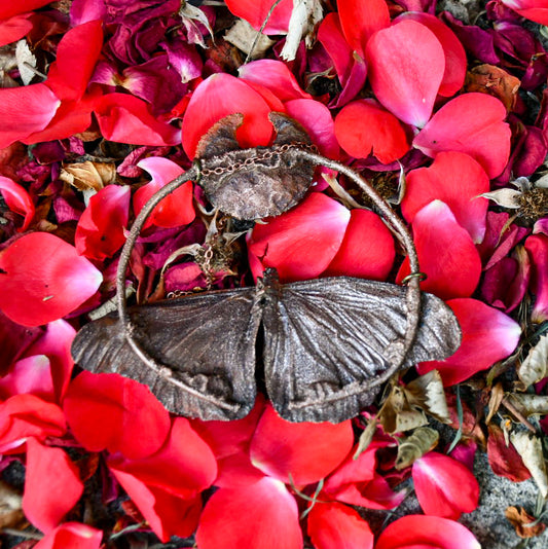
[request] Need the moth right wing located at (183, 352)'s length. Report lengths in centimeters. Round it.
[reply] 5 centimeters.
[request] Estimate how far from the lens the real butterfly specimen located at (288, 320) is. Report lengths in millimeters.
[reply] 271 millimeters.
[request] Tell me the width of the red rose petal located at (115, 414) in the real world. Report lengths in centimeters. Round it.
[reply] 3 centimeters.
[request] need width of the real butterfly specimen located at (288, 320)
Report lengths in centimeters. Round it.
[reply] 11 centimeters.
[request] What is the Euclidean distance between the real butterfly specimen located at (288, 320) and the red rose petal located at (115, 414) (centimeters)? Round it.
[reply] 6 centimeters.
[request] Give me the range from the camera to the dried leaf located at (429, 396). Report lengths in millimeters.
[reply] 272 millimeters.
